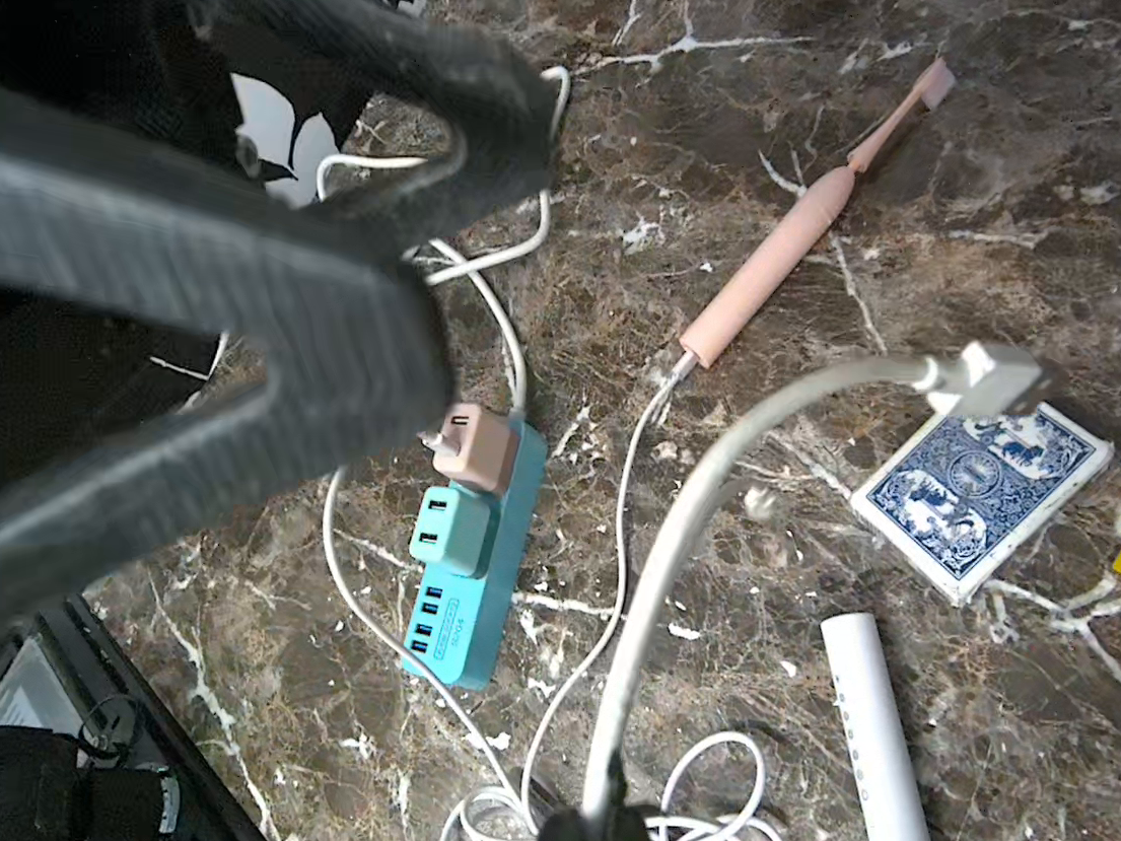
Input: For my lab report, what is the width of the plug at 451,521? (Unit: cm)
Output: Approximately 4.2 cm.
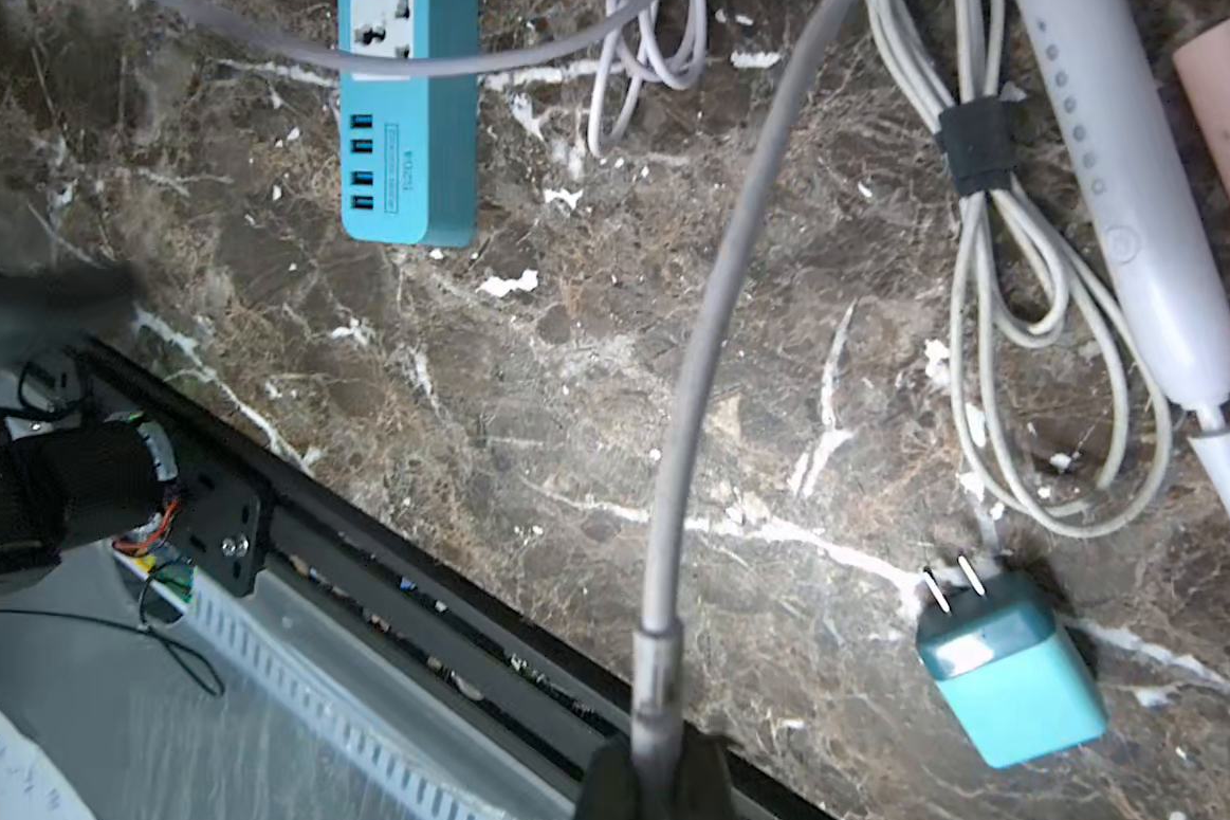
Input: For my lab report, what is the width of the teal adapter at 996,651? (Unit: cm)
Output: Approximately 4.2 cm.
